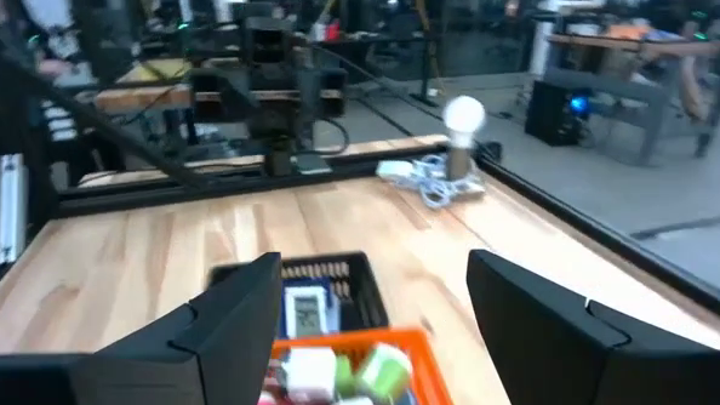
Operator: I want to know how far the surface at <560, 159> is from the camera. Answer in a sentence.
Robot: The surface at <560, 159> appears at a camera distance of 3.34 m.
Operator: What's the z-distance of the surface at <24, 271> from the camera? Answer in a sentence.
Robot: The camera is separated from the surface at <24, 271> by 0.46 m.
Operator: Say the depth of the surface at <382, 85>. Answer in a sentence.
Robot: In this image, the depth of the surface at <382, 85> is roughly 4.81 m.
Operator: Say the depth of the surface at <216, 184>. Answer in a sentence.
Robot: The camera depth at the surface at <216, 184> is 0.64 m.
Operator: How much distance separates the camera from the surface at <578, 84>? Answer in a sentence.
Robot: The camera is separated from the surface at <578, 84> by 3.46 m.
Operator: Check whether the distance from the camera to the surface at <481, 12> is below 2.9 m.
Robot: No.
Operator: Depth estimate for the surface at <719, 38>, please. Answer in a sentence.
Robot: The camera depth at the surface at <719, 38> is 3.22 m.
